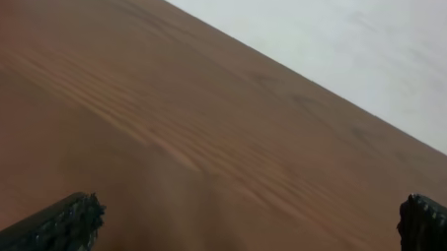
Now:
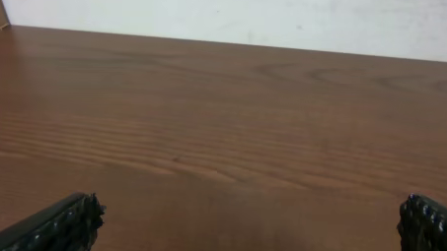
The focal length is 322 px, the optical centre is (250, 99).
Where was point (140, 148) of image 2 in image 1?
[120, 104]
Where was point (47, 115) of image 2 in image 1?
[33, 32]
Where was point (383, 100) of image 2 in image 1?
[353, 150]
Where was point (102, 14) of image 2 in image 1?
out of view
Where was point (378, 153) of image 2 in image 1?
[336, 196]
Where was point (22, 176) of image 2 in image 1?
out of view
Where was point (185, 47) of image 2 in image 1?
[190, 23]
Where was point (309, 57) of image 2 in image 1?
[300, 83]
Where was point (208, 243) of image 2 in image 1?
[162, 225]
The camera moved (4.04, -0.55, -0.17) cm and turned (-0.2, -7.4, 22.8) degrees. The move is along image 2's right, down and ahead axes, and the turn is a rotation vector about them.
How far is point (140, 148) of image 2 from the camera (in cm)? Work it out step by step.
Match in image 1: (120, 104)
Lens distortion: small
Without the rotation = (120, 104) rotated by (0.2, 7.4, -22.8) degrees = (176, 143)
Disparity in x = 176 - 140 = 36 px
Pixels from centre = 176 - 250 = -74 px
Depth = (focal length * move right - pixels from centre * move ahead) / disparity = (322 * 4.04 - (-74) * (-0.17)) / 36 = (1300.88 - 12.58) / 36 = 1288.3 / 36 = 35.8 cm
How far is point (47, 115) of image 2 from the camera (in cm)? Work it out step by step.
Match in image 1: (33, 32)
Lens distortion: small
Without the rotation = (33, 32) rotated by (0.2, 7.4, -22.8) degrees = (80, 111)
Disparity in x = 80 - 47 = 33 px
Pixels from centre = 80 - 250 = -170 px
Depth = (focal length * move right - pixels from centre * move ahead) / disparity = (322 * 4.04 - (-170) * (-0.17)) / 33 = (1300.88 - 28.9) / 33 = 1271.98 / 33 = 38.5 cm
